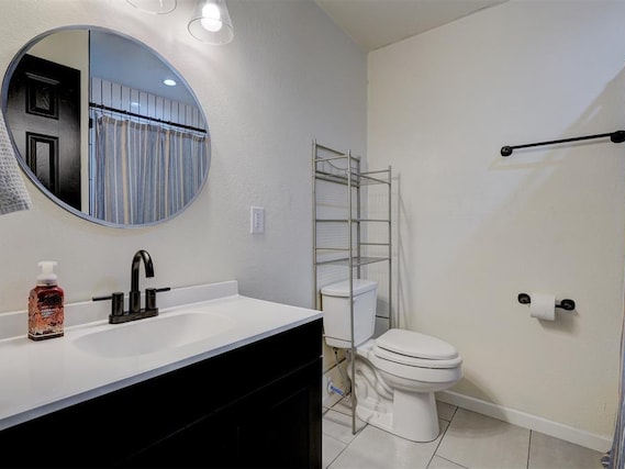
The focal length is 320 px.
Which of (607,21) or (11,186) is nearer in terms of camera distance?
(11,186)

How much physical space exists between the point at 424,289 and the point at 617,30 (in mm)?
1656

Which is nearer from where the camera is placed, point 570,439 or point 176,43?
point 176,43

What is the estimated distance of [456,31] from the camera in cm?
210

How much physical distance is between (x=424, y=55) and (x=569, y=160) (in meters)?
1.10

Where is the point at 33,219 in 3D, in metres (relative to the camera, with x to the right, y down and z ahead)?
(-0.76, -0.04, 0.85)

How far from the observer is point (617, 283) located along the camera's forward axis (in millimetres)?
1648

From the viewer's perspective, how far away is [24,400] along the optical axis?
0.51m

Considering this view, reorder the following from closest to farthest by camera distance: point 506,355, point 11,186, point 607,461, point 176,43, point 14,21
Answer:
point 11,186, point 14,21, point 176,43, point 607,461, point 506,355

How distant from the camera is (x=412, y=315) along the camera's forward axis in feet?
7.38

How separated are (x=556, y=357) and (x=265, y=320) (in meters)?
1.69

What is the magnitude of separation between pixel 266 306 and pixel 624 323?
1.38 metres

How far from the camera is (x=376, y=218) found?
2.42m

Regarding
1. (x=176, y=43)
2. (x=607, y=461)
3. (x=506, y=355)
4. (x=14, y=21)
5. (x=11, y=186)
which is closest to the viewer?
(x=11, y=186)

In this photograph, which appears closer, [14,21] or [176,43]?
[14,21]

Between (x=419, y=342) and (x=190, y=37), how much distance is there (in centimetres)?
179

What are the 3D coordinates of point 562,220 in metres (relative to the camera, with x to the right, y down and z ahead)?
(1.33, -0.08, 1.79)

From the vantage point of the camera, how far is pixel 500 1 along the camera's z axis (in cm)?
194

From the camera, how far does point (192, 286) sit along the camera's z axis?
1.23m

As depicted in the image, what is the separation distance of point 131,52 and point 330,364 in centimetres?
186

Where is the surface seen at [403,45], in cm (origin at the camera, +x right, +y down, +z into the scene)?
(63, -132, 229)

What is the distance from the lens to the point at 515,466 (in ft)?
5.00

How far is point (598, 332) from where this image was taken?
5.55ft
